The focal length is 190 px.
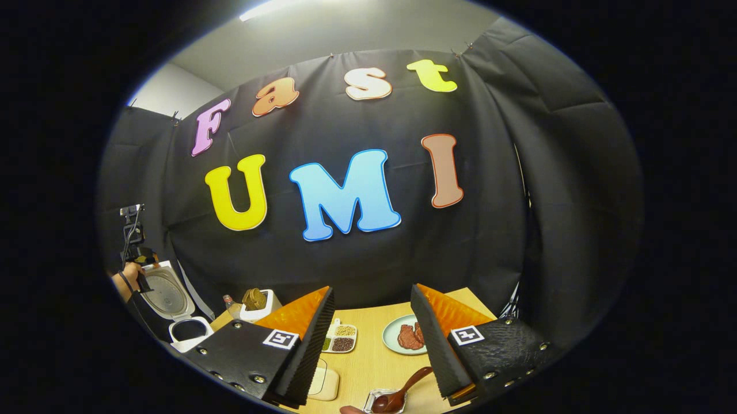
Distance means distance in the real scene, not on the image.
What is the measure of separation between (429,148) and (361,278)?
59.9cm

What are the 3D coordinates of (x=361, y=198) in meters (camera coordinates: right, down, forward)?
(-0.030, -0.047, 0.619)

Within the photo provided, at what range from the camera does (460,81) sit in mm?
615

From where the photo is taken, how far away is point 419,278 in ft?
2.125

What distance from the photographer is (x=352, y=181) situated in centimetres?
61.6

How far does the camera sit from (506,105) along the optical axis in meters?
0.533

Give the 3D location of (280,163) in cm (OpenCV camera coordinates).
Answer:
(-32.9, -19.4, 59.9)

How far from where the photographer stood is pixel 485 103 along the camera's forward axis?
591mm

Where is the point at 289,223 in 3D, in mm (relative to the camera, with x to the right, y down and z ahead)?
(-286, 54, 614)

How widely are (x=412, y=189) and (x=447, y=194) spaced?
0.135 m

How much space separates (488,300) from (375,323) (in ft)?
1.788

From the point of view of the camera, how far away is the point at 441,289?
658mm

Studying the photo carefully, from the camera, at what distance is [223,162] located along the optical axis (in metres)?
0.570

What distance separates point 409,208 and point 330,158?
0.339m

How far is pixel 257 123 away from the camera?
579 mm

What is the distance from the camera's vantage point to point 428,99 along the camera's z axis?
62.2 centimetres

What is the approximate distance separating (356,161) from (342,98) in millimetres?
321

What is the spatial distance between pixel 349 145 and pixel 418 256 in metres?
0.517
